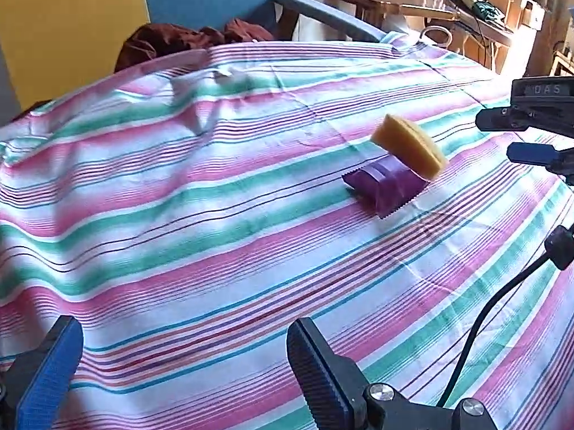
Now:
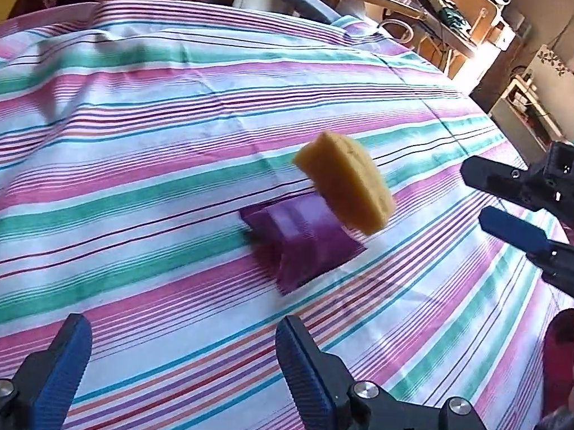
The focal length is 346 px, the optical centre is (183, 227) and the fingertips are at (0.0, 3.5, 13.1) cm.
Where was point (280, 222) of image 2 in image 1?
[372, 173]
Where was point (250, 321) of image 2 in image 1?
[364, 240]
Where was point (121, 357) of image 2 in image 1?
[285, 265]
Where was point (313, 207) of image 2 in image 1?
[391, 162]
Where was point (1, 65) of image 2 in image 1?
[144, 98]
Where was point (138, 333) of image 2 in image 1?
[294, 250]
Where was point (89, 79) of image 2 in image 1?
[217, 104]
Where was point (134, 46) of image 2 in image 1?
[243, 79]
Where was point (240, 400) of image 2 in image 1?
[367, 289]
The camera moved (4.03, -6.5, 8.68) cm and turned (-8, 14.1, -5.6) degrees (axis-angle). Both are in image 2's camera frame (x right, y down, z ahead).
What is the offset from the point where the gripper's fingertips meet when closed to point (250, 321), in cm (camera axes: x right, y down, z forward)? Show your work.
Match in image 1: (364, 240)
Lens distortion: significant, but it mostly cancels in the depth
Corrected for the turn = (364, 240) rotated by (8, -14.1, 5.6) degrees = (267, 205)
Disparity in y = 205 − 321 = -116 px
Pixels from centre = 205 − 227 = -22 px
Depth = (focal length × move down − pixels from centre × move ahead) ÷ disparity = (346 × (-6.5) − (-22) × 8.68) ÷ (-116) = (-2249 − (-190.96)) ÷ (-116) = -2058.04 ÷ (-116) = 17.7 cm
Right of the camera ≈ 3.6 cm
Down from the camera ≈ 5.0 cm
From the fingertips = (right, down, depth) − fingertips = (3.6, 5.0, 17.7) − (0.0, 3.5, 13.1) = (3.6, 1.5, 4.6) cm
Between the fingers? no
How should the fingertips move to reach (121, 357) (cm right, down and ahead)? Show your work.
Match in image 1: (285, 265)
Lens distortion: small
Corrected for the turn = (285, 265) rotated by (8, -14.1, 5.6) degrees = (195, 221)
Disparity in y = 221 − 357 = -136 px
Pixels from centre = 221 − 227 = -6 px
Depth = (focal length × move down − pixels from centre × move ahead) ÷ disparity = (346 × (-6.5) − (-6) × 8.68) ÷ (-136) = (-2249 − (-52.08)) ÷ (-136) = -2196.92 ÷ (-136) = 16.2 cm
Right of the camera ≈ -3.1 cm
Down from the camera ≈ 6.5 cm
From the fingertips = (right, down, depth) − fingertips = (-3.1, 6.5, 16.2) − (0.0, 3.5, 13.1) = (-3.1, 3.0, 3.1) cm
Between the fingers? no
